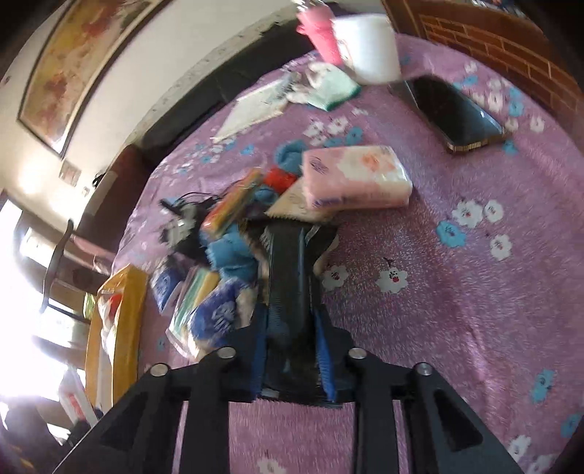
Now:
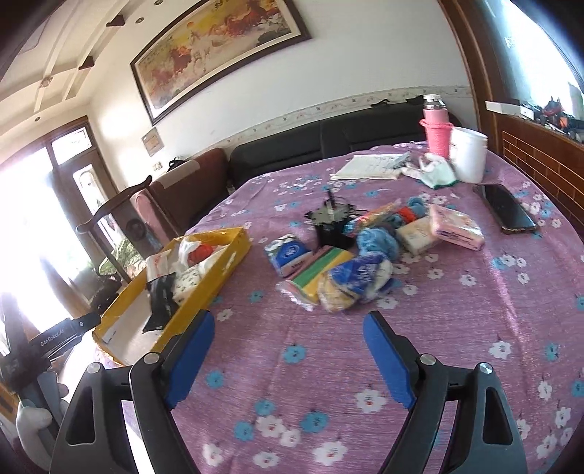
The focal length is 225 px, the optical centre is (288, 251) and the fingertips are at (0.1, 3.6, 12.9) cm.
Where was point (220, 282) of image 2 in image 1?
[134, 332]
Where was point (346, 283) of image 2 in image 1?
[205, 338]
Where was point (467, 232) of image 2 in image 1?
[373, 185]
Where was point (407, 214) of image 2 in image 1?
[277, 181]
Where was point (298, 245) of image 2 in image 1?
[169, 274]
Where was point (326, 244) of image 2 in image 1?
[194, 264]
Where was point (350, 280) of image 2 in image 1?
[207, 334]
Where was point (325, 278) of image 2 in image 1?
[186, 332]
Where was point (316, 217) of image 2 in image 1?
[171, 235]
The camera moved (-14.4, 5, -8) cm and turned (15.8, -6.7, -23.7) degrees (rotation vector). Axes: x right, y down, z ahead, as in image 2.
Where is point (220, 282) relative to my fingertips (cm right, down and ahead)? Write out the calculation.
In image 1: (134, 332)
Lens distortion: too large to triangulate
Depth by eye: about 34.3 cm
Right of the camera: about -10.7 cm
Down from the camera: about 4.8 cm
Offset = (right, down, depth) - fingertips = (-10.7, 4.8, 34.3) - (0.1, 3.6, 12.9) = (-10.8, 1.2, 21.4) cm
Is that point where the fingertips would close? no
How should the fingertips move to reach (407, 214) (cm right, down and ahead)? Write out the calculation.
In image 1: (277, 181)
Lens distortion: too large to triangulate
Depth by eye: about 29.1 cm
Right of the camera: about 17.3 cm
Down from the camera: about -5.4 cm
Offset = (right, down, depth) - fingertips = (17.3, -5.4, 29.1) - (0.1, 3.6, 12.9) = (17.2, -9.0, 16.2) cm
Is that point where the fingertips would close? no
